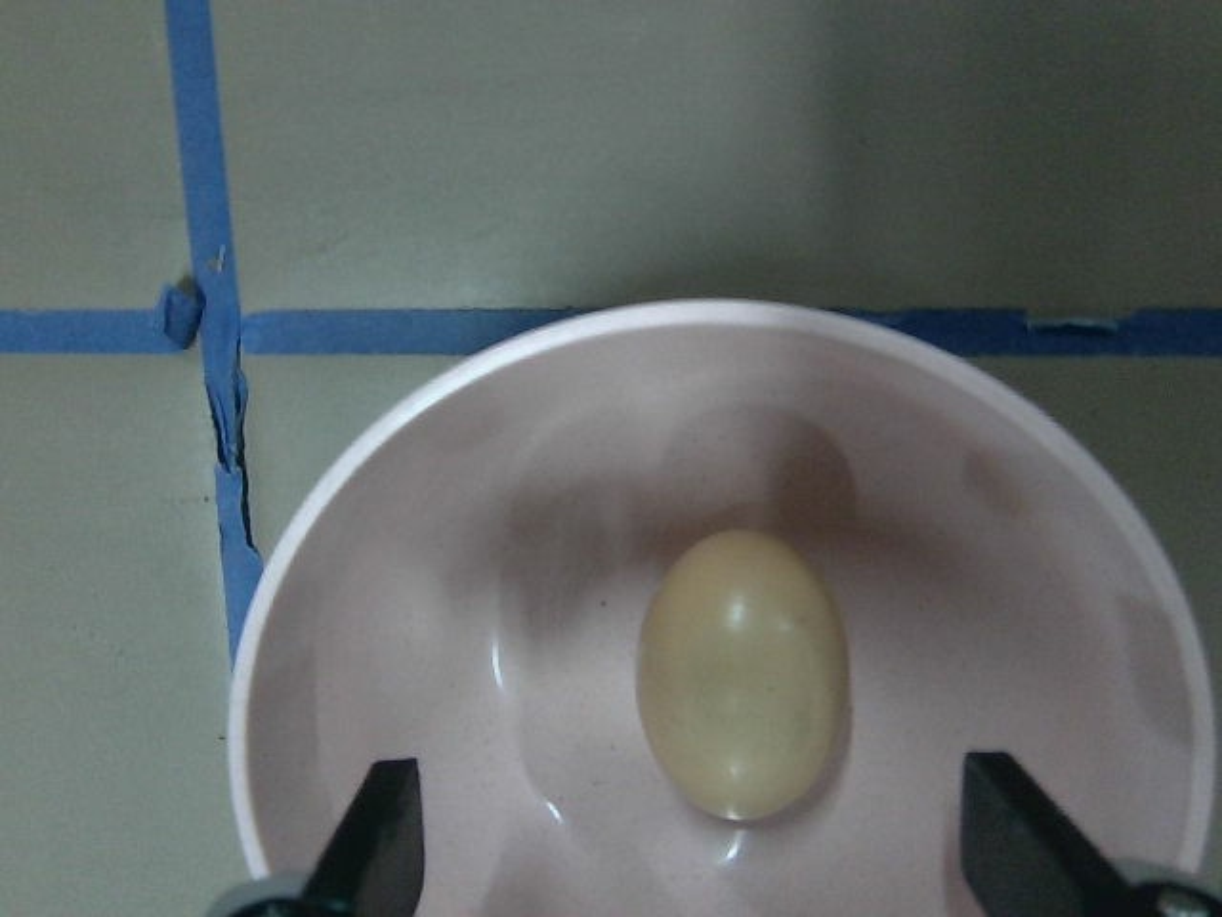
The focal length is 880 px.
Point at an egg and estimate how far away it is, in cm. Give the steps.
Position in the image: (739, 654)
Edge pixels: (741, 532), (741, 820)
Span in pixels = 820 - 532 = 288 px
True span: about 5.6 cm
Depth = focal length * true span / span in pixels = 880 * 5.6 / 288 = 17.1 cm
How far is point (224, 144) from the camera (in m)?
0.187
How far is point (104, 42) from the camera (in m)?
0.184
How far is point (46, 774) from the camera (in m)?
0.222
